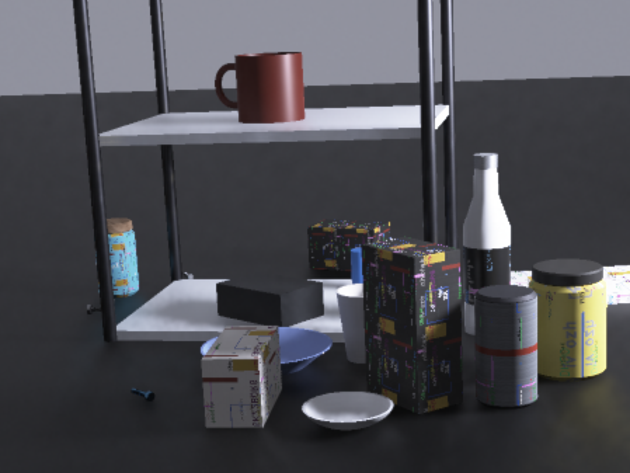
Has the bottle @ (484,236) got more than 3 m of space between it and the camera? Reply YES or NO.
NO
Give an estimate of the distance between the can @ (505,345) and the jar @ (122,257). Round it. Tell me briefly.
Taking depth into account, the can @ (505,345) and the jar @ (122,257) are 0.8 m apart.
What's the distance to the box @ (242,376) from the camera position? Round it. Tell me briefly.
In camera coordinates, the box @ (242,376) has a depth of 1.2 m.
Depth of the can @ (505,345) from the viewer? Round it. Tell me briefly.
Along the camera's viewing axis, the can @ (505,345) is 1.2 m out.
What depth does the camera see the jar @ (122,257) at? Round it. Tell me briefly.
Measured from the camera, the jar @ (122,257) is 1.8 m away.
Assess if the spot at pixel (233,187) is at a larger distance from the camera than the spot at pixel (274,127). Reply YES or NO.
YES
